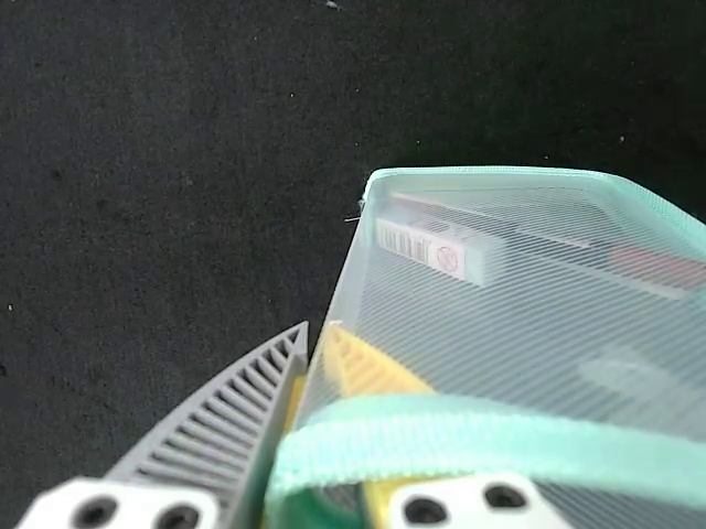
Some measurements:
Q1. Taking depth into account, what's the distance between the spot at (285, 44) and the spot at (77, 445)? I need it in inches. Leave out the unit.
A1. 9.4

Q2. Estimate depth: the spot at (104, 421). I need it in inches. Leave out the unit.
A2. 10.7

Q3. What's the distance from my viewpoint to the spot at (285, 44)? I need it in inches. Leave out the unit.
A3. 9.2

Q4. What distance separates the spot at (330, 118) from the camera? I need it in inches. Leave out the unit.
A4. 9.4

Q5. how far away is the spot at (539, 237) from the camera in this shot
I need it in inches. Leave out the unit.
A5. 8.5

